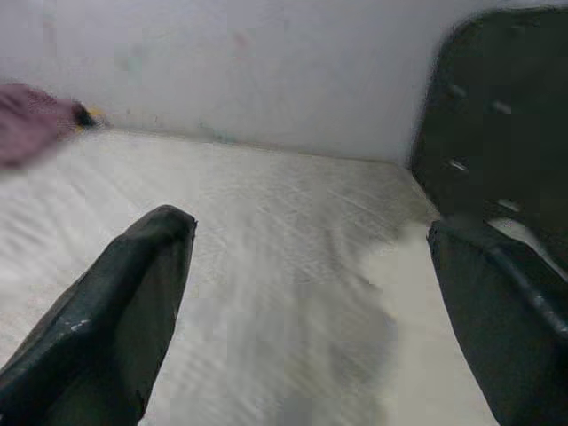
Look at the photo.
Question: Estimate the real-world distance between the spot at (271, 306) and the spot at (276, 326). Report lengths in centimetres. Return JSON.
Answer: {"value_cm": 4.7}

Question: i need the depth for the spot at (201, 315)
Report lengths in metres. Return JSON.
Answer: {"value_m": 0.627}

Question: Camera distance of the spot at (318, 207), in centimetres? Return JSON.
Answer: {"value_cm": 102.2}

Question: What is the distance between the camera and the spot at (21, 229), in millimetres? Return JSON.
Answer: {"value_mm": 799}

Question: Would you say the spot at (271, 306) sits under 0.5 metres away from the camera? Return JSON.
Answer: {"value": false}

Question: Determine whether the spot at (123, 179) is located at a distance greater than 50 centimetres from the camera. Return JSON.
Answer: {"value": true}

